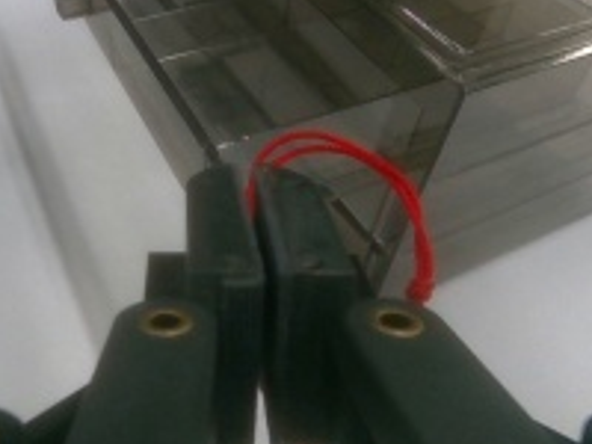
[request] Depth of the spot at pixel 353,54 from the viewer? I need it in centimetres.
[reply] 20.0 centimetres
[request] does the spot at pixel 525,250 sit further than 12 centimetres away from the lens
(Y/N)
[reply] Y
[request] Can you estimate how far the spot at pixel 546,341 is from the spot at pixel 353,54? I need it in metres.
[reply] 0.128 metres
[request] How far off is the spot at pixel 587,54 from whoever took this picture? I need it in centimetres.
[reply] 18.8 centimetres
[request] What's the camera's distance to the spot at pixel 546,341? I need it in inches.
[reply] 9.9 inches
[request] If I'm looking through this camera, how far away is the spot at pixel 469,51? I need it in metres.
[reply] 0.175 metres
